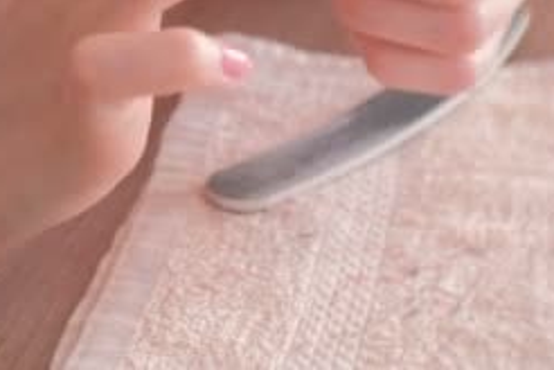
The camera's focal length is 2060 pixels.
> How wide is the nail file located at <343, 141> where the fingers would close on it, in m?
approx. 0.016 meters
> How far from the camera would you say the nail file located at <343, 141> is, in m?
approx. 0.662 meters
